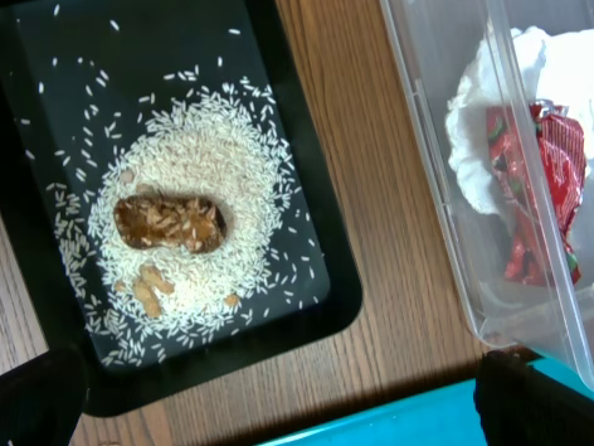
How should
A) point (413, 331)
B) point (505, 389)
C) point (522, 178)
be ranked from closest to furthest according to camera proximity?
point (505, 389) → point (522, 178) → point (413, 331)

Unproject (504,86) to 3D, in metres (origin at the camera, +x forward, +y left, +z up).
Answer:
(0.215, -0.107, 0.071)

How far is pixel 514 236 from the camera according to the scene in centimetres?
28.7

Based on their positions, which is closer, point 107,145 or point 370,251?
point 107,145

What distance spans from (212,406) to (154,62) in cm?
23.9

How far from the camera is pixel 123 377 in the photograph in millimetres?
267

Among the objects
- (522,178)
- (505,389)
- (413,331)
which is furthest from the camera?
(413,331)

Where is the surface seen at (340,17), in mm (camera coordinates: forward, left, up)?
(298, -31, 150)

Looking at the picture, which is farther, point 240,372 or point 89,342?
point 240,372

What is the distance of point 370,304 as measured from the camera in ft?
1.005

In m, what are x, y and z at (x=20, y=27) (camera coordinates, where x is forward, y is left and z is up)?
(0.253, 0.177, 0.125)

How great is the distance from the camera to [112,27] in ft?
0.866

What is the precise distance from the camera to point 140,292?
10.54 inches

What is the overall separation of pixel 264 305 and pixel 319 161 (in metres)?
0.106

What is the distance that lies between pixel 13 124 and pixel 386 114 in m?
0.254

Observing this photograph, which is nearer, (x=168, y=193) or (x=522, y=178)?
(x=522, y=178)

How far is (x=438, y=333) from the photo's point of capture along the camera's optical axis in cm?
31.9

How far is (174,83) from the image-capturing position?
272 mm

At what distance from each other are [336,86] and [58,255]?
22.3 cm

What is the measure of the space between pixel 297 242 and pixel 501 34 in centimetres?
17.1

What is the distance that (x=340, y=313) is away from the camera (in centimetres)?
27.9

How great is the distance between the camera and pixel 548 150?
0.271 metres

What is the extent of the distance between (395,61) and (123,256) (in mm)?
239
